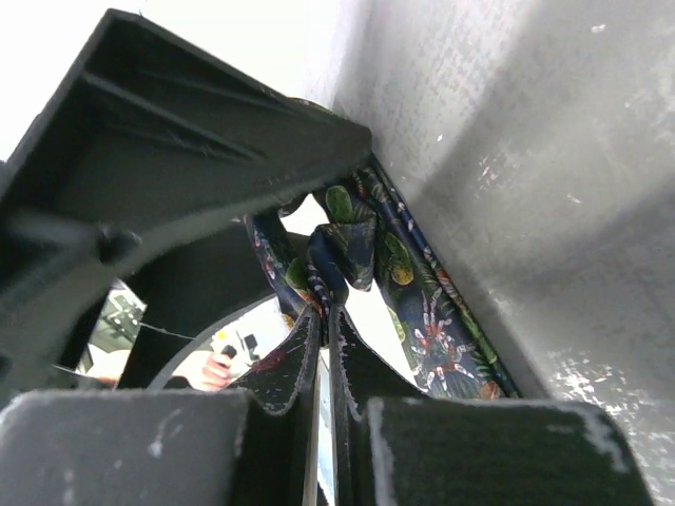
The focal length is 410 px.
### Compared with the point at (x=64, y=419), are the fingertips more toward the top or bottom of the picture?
Top.

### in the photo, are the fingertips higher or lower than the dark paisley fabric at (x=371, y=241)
Lower.

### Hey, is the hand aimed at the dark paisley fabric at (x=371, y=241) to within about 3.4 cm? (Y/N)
Y.

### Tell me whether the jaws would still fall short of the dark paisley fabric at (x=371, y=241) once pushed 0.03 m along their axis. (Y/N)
N.

